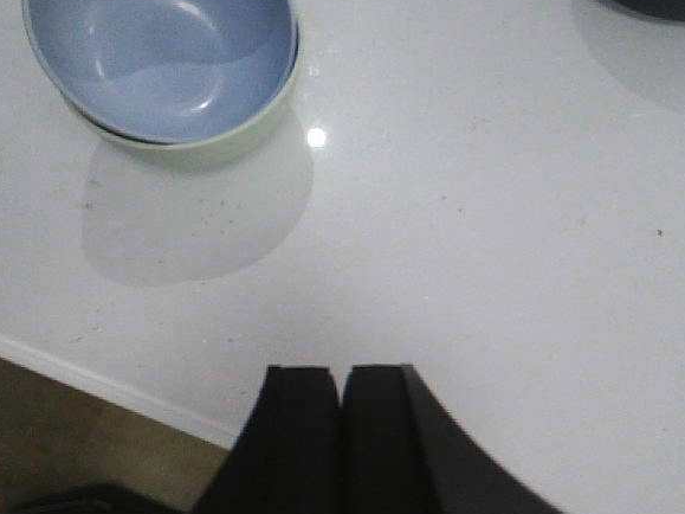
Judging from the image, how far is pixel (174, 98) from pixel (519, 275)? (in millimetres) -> 232 millimetres
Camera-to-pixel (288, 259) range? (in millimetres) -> 332 millimetres
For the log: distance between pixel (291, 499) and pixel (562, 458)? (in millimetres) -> 255 millimetres
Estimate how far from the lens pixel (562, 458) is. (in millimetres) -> 295 millimetres
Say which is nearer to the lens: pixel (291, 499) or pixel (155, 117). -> Pixel (291, 499)
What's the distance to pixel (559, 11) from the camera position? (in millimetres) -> 400 millimetres
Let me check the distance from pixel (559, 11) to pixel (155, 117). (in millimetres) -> 277 millimetres
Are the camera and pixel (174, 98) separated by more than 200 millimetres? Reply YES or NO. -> YES
